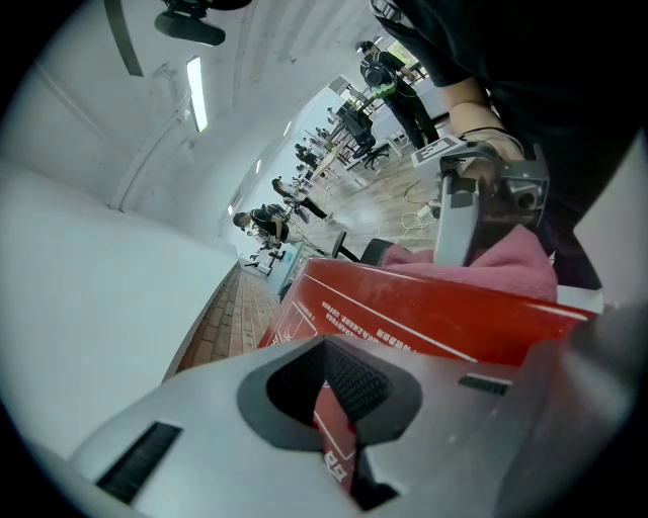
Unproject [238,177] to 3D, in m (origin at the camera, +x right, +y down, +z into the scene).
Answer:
(-1.786, -1.763, 2.819)

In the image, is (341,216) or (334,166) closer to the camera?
(341,216)

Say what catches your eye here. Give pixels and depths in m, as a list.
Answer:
- box (425,314): 0.073 m

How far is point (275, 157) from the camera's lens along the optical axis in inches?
138.15

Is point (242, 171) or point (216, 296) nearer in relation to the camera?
point (216, 296)

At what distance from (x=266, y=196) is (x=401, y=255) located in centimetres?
426.0

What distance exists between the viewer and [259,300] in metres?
1.361

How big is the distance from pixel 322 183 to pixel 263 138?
6.921 ft

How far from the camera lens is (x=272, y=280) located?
2455mm

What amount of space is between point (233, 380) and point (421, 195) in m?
2.253

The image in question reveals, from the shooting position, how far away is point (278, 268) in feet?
8.340

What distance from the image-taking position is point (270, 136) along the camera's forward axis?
280.0cm

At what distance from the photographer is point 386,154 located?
2.702m

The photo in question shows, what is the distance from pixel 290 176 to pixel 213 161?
202.9 cm

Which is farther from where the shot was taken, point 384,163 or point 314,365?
point 384,163

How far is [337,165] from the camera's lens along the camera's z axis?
3668 mm

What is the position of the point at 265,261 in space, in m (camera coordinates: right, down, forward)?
(-1.243, 0.040, 3.279)

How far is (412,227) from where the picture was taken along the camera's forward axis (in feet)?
5.265
